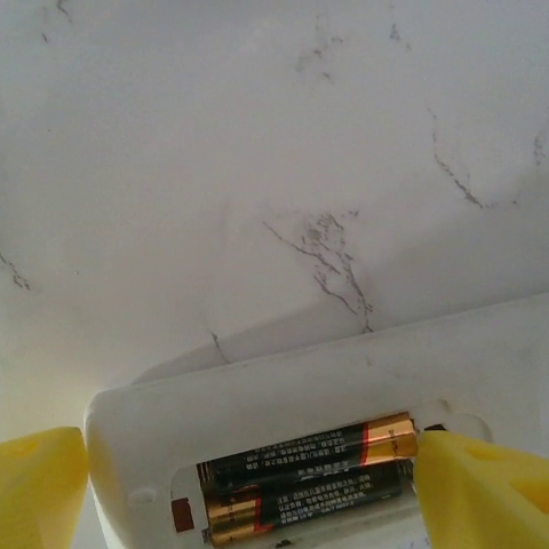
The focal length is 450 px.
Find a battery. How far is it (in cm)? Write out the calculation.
Pixel: (387, 439)
Opposite edges: (202, 483), (415, 433)
Apparent size = √((415 - 202)² + (483 - 433)²) = 219 px
Actual size ≈ 4.6 cm
Distance = focal length × actual size / apparent size = 450 × 4.6 / 219 = 9.5 cm
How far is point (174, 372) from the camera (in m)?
0.10
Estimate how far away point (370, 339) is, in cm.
9.7
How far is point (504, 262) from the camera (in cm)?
11.8
